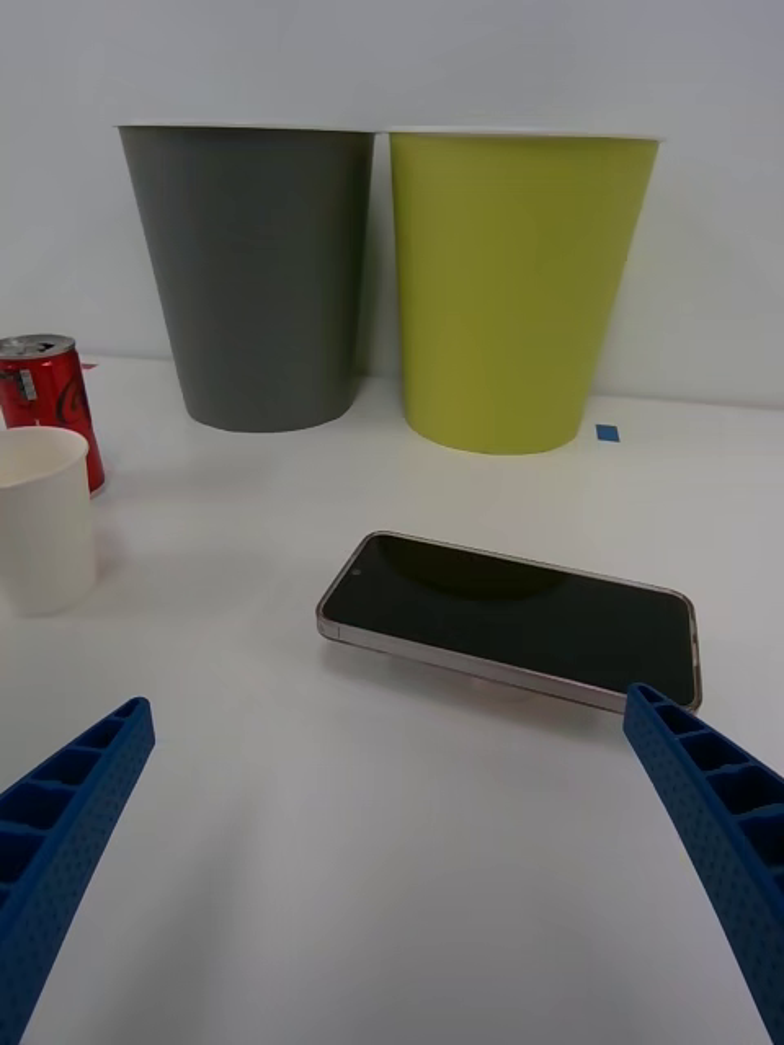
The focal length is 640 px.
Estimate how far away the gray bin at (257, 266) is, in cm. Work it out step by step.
Actual span: about 22.6 cm
Opposite edges: (240, 430), (246, 128)
Span in the image = sqrt((246 - 240)^2 + (430 - 128)^2) = 302 px
Depth = focal length * actual span / span in the image = 640 * 22.6 / 302 = 47.9 cm
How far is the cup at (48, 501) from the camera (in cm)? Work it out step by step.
Actual span: about 9.8 cm
Opposite edges: (48, 428), (48, 613)
Span in the image = 613 - 428 = 185 px
Depth = focal length * actual span / span in the image = 640 * 9.8 / 185 = 33.9 cm
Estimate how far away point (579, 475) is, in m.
0.497
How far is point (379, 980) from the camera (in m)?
0.194
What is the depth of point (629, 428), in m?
0.583
